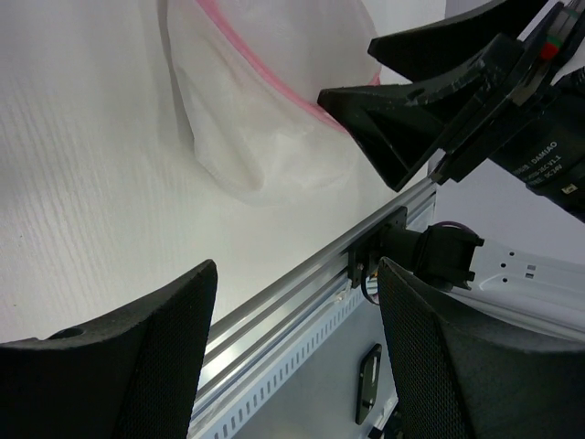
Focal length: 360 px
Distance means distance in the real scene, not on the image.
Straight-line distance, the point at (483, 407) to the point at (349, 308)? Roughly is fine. About 493 mm apart.
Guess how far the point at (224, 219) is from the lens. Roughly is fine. 296 mm from the camera.
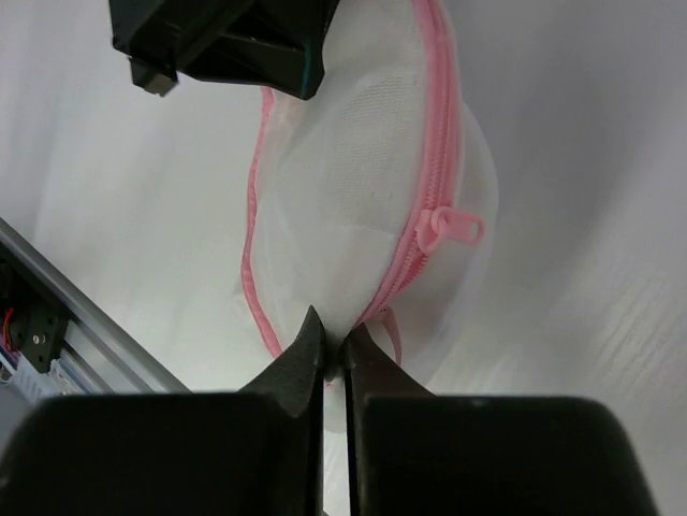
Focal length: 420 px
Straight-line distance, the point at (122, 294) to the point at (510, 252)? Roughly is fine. About 288 mm apart.
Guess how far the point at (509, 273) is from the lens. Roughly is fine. 191 mm from the camera.
